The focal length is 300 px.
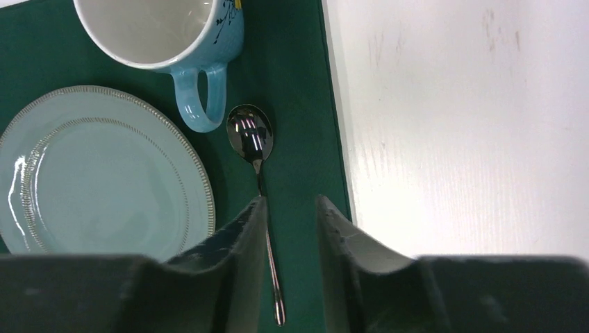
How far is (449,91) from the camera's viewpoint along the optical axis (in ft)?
0.813

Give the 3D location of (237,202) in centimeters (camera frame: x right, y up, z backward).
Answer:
(-5.1, -3.3, -27.7)

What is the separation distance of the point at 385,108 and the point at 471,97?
0.229ft

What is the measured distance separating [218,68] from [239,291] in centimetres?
19.3

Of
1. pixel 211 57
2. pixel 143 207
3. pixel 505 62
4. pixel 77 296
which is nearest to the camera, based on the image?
pixel 77 296

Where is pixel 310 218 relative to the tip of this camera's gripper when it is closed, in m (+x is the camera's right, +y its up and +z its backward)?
(0.018, -0.029, -0.121)

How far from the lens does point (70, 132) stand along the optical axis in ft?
0.909

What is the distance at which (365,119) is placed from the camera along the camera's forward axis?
259 millimetres

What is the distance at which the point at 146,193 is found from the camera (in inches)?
11.02

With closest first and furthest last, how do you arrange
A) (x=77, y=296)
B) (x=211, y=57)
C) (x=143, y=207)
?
(x=77, y=296)
(x=211, y=57)
(x=143, y=207)

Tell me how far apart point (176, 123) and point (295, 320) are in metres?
0.218

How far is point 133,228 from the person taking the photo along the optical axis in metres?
0.288

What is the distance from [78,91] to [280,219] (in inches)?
8.32

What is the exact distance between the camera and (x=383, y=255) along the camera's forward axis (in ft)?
0.249

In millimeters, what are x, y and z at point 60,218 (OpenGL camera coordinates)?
(-231, -50, -295)

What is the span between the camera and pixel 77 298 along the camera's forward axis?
0.102 ft

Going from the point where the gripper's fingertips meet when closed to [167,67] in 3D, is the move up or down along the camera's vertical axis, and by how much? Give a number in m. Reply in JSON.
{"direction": "up", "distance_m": 0.072}

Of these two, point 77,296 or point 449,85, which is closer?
point 77,296

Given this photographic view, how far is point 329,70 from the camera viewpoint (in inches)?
9.83

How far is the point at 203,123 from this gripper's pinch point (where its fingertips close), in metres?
0.084

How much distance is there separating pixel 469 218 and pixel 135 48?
0.940ft

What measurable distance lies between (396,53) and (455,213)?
0.486 feet

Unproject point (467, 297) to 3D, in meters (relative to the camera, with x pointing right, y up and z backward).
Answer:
(0.018, -0.014, -0.031)

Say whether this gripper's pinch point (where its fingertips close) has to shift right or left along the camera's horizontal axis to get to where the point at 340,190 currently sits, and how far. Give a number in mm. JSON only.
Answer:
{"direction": "right", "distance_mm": 43}

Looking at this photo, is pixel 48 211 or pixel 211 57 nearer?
pixel 211 57

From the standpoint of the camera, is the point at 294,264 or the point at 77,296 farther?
the point at 294,264

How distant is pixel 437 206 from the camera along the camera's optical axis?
265mm
